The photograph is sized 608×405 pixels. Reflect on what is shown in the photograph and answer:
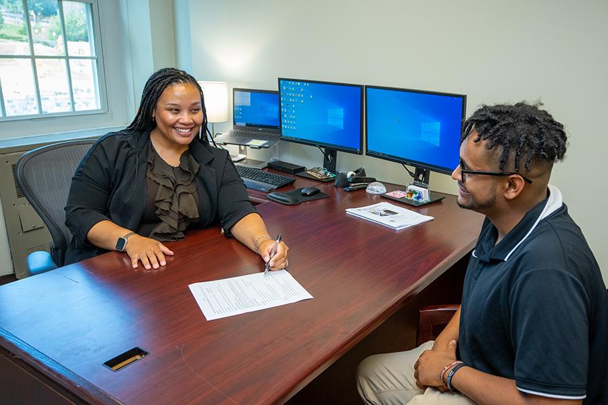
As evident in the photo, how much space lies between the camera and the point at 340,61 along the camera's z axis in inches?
105

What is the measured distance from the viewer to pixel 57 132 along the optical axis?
340 centimetres

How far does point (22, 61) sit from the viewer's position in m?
3.17

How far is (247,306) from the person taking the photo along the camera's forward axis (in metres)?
1.30

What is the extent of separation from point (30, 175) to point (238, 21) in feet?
5.64

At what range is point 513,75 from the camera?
2148 mm

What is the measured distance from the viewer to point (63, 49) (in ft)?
11.1

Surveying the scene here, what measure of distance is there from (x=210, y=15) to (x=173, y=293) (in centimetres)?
240

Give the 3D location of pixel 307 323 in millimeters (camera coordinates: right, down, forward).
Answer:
(8, 301, 1225)

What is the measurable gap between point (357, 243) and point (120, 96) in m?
2.70

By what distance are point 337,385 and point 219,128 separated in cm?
212

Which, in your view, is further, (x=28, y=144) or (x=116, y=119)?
(x=116, y=119)

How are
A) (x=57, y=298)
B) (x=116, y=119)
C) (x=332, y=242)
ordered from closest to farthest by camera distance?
(x=57, y=298), (x=332, y=242), (x=116, y=119)

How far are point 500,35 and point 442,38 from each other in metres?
0.26

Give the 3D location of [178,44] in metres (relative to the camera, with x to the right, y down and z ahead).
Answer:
(-0.91, -1.14, 3.55)

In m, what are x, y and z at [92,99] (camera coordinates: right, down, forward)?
(-1.55, -0.76, 3.61)

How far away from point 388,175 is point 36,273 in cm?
172

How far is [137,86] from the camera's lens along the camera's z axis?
12.0 feet

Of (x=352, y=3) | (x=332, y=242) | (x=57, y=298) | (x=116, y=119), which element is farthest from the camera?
(x=116, y=119)

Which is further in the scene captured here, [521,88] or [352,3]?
[352,3]

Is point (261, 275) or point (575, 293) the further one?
point (261, 275)

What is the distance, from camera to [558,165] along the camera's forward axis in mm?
2129

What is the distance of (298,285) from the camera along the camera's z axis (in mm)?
1418
